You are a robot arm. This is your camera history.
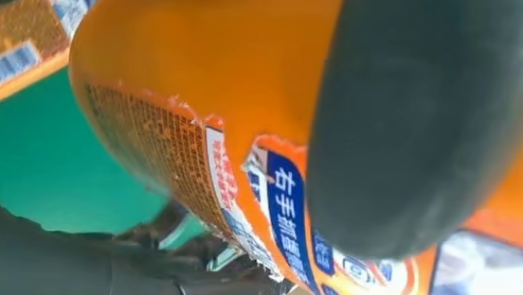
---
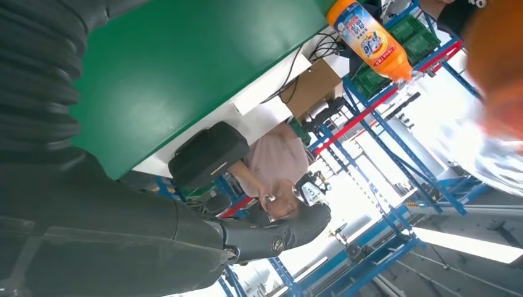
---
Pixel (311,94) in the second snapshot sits 95 centimetres from the camera.
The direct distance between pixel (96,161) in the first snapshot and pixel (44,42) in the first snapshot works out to 20 centimetres.
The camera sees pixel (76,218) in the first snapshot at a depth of 44 centimetres.
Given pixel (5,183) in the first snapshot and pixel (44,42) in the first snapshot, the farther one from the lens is pixel (5,183) in the first snapshot.
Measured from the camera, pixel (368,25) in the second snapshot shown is 65 centimetres away.
